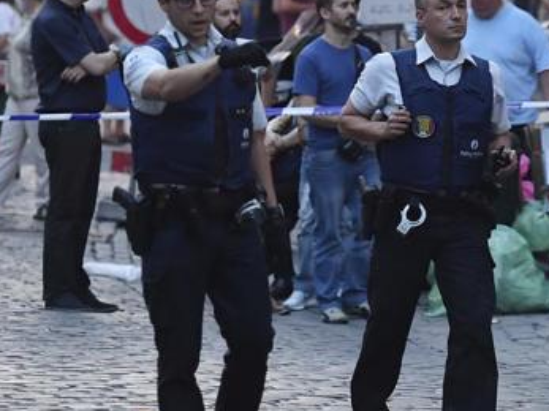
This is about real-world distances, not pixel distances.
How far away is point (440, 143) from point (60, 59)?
523cm

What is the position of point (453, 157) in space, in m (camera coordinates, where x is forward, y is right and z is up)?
(11.09, 0.64, 0.17)

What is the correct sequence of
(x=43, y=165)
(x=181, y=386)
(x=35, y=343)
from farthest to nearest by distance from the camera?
(x=43, y=165), (x=35, y=343), (x=181, y=386)

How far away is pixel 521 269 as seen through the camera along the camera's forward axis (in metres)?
15.9

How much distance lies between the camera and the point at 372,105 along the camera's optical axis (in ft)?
36.7

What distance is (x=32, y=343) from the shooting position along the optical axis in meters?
14.3

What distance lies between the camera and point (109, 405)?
12398 millimetres

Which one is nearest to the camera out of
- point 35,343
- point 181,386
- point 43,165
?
point 181,386

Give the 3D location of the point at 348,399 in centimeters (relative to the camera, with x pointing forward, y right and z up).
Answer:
(1271, 30, -79)

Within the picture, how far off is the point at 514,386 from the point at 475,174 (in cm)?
246

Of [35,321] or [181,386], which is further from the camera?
[35,321]

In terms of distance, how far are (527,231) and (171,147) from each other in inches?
265

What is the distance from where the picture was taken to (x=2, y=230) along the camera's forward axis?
20104 millimetres

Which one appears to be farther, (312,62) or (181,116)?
(312,62)

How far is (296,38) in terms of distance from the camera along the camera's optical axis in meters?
17.4

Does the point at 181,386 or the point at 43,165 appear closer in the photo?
the point at 181,386

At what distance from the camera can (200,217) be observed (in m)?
9.82

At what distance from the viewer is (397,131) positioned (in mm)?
11033

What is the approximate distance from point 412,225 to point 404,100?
1.47 feet

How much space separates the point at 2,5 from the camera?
84.2ft

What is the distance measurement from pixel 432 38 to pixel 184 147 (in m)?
1.67

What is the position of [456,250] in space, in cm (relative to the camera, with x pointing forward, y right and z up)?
(1115, 65, -16)

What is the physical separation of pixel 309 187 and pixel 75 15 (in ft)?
5.15
